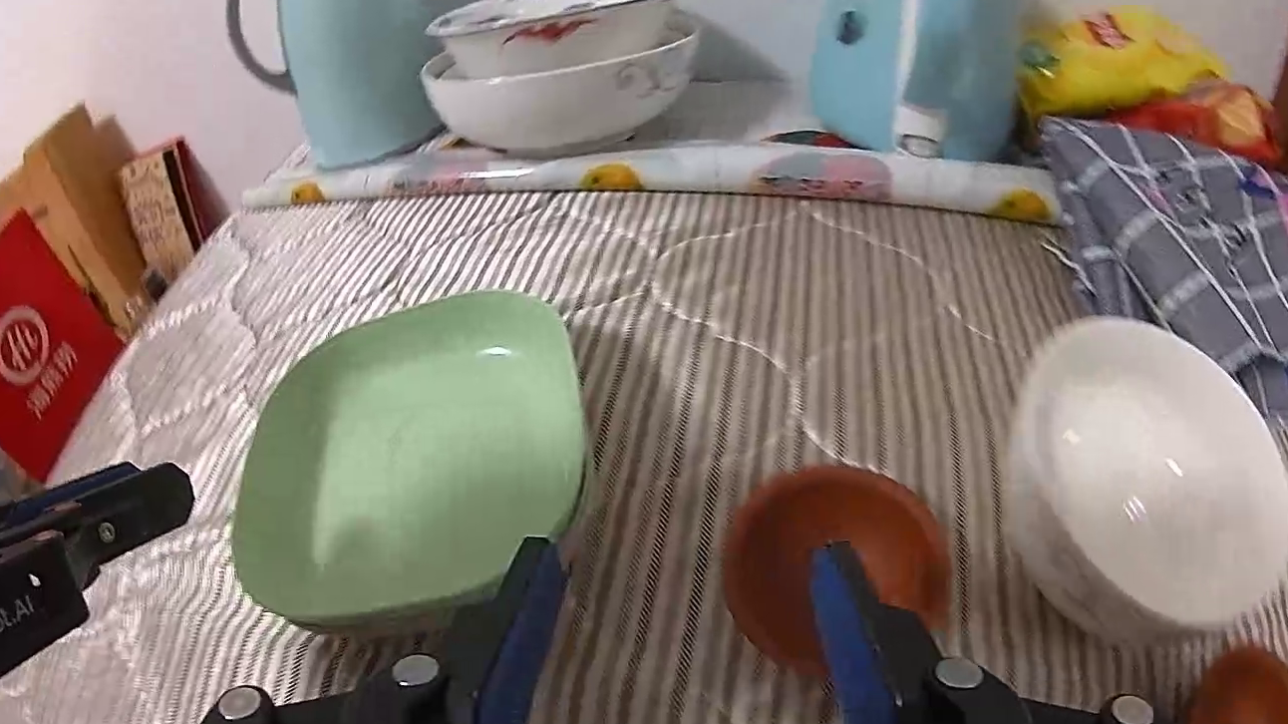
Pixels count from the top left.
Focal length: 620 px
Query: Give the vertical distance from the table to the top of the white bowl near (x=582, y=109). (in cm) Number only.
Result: 7.8
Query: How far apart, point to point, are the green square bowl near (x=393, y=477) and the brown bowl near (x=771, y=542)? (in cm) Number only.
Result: 15.0
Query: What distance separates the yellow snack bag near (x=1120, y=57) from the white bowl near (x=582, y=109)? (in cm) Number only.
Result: 38.2
